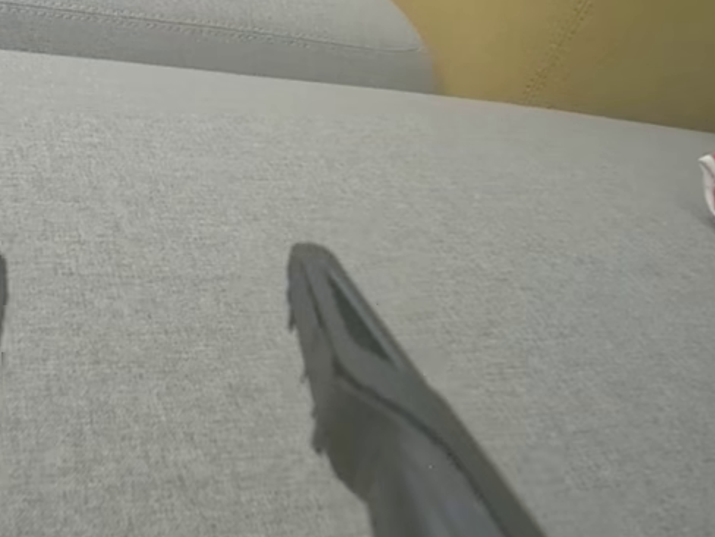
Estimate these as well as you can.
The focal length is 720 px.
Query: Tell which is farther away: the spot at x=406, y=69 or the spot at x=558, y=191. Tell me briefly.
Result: Farther: the spot at x=406, y=69
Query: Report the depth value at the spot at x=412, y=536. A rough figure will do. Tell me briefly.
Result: Estimated at 75 mm.
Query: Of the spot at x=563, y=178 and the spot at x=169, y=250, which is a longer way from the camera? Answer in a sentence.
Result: My answer is the spot at x=563, y=178.
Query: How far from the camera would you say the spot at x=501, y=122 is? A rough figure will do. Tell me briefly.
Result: Depth: 464 mm.
